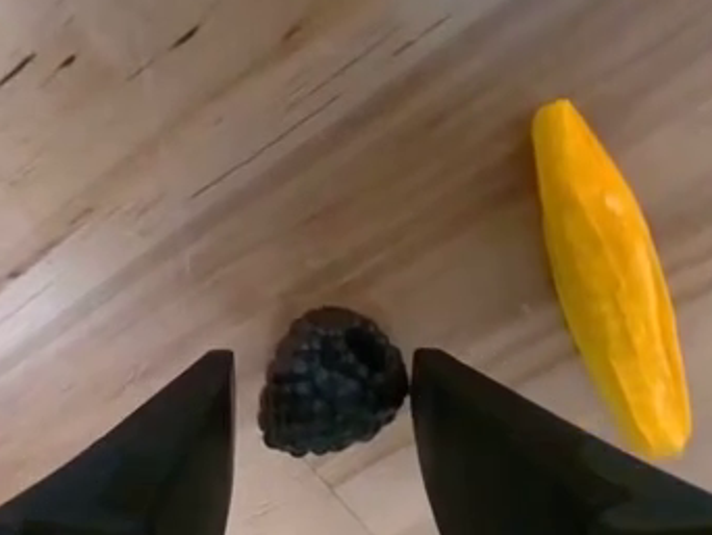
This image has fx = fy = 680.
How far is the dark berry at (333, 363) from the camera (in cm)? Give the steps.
True size ≈ 2.4 cm
Opposite edges: (333, 307), (333, 452)
Size in the image = 452 − 307 = 145 px
Distance = focal length × true size ÷ size in the image = 680 × 2.4 ÷ 145 = 11.3 cm
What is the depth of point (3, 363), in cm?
13.0
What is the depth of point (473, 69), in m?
0.107
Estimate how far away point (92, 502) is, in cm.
6.0
